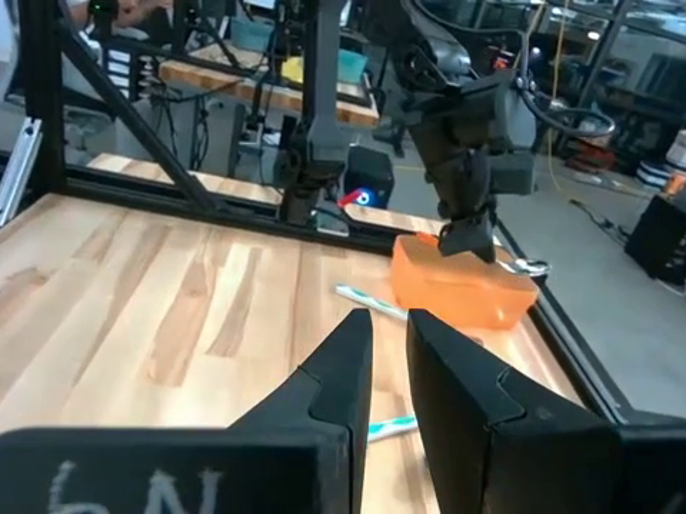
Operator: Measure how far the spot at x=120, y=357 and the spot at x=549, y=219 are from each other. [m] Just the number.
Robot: 3.90
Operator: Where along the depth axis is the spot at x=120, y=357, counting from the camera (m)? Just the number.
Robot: 0.45
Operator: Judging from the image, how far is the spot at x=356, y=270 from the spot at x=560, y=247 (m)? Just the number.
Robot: 3.06
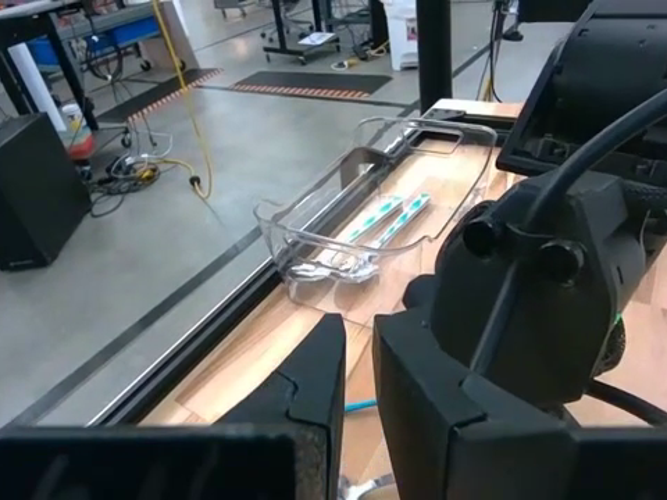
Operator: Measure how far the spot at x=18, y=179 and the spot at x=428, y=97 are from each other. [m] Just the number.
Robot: 1.90
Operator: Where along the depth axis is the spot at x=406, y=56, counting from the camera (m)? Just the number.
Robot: 3.72
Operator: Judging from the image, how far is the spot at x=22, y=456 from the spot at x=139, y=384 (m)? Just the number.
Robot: 0.39
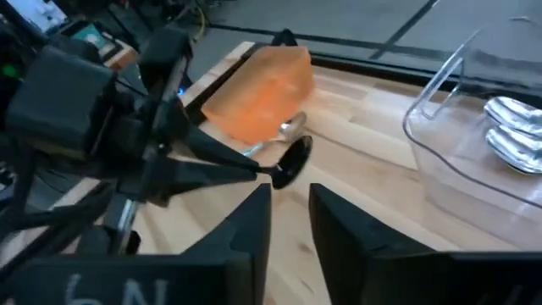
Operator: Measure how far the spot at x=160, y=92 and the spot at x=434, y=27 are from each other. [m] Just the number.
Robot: 2.14
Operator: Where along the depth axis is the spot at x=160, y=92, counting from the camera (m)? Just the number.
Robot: 0.20
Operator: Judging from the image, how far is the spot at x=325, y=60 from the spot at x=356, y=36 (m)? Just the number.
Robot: 1.87
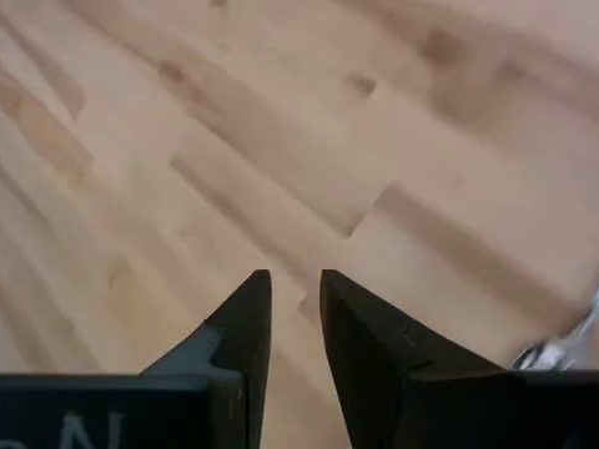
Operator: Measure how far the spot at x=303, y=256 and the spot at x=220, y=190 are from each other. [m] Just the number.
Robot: 0.08
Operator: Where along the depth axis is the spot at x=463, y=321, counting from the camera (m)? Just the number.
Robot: 0.23
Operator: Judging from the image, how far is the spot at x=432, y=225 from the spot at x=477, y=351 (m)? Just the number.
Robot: 0.07
